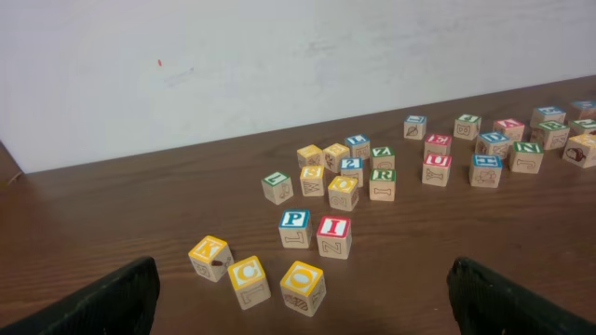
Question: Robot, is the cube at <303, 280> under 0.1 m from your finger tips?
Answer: no

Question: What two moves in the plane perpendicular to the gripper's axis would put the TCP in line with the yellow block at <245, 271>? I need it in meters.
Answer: left by 0.050 m and down by 0.137 m

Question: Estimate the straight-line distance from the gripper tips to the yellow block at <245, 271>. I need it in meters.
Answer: 0.200 m

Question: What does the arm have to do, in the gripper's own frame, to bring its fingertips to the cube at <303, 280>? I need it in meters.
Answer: right by 0.003 m, down by 0.131 m and forward by 0.122 m

